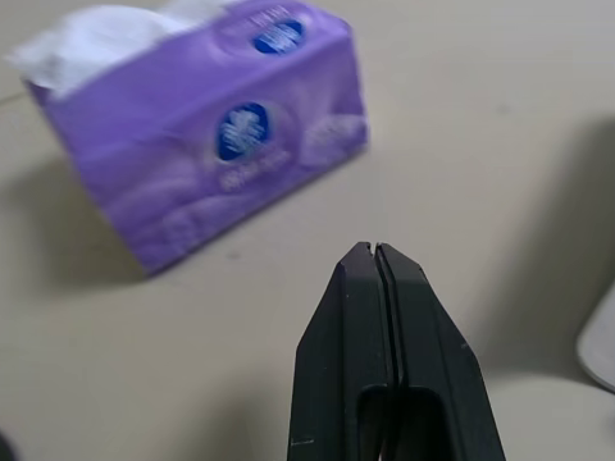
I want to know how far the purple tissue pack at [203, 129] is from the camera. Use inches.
Estimated at 7.1in.
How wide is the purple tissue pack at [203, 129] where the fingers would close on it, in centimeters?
About 7.7cm, judging by the image.
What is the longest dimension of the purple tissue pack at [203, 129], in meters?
I'd put the purple tissue pack at [203, 129] at 0.116m.
